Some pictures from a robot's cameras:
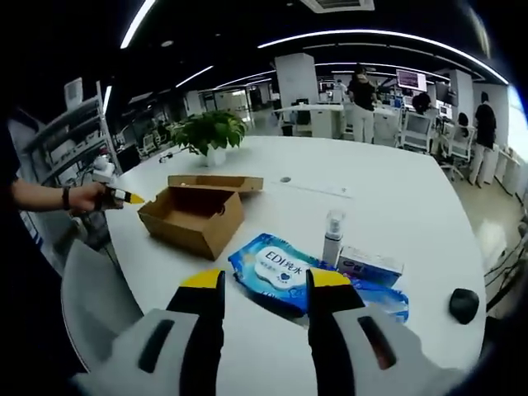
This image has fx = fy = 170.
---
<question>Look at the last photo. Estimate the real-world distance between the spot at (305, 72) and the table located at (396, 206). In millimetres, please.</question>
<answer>About 5685 millimetres</answer>
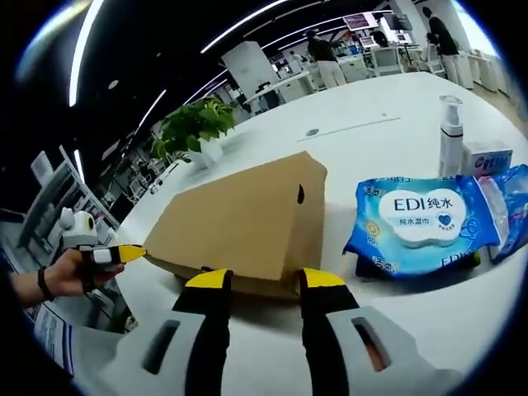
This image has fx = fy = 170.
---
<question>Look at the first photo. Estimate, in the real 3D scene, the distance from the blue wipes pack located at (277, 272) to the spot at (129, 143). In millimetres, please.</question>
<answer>About 6637 millimetres</answer>
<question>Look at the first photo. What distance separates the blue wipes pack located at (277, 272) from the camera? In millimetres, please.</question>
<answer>About 275 millimetres</answer>
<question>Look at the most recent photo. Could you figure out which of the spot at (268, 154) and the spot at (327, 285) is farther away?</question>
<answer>The spot at (268, 154)</answer>
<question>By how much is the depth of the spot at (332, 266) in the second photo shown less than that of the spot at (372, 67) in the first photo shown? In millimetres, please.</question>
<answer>3628 millimetres</answer>
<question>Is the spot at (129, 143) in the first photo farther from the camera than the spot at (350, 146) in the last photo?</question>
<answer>Yes</answer>
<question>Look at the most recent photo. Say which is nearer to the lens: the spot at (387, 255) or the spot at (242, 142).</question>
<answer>The spot at (387, 255)</answer>
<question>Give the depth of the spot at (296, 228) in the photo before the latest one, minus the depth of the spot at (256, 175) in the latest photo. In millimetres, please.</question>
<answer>217 millimetres</answer>
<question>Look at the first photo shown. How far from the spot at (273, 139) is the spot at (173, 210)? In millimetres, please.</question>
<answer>About 838 millimetres</answer>
